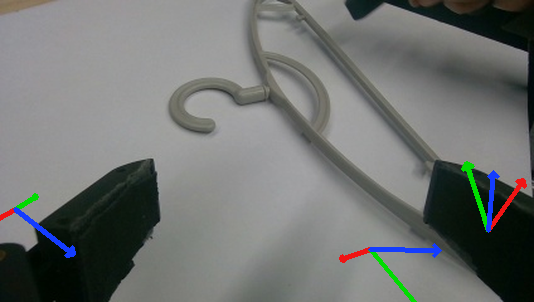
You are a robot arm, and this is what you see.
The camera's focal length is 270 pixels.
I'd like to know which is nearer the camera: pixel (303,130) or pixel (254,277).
pixel (254,277)

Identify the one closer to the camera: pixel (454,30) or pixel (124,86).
pixel (124,86)

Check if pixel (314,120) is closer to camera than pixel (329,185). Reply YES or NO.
NO

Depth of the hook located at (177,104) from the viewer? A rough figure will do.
9in

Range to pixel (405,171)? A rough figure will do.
9in

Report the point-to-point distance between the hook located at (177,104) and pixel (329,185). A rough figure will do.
6in

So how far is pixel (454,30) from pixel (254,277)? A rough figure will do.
18in

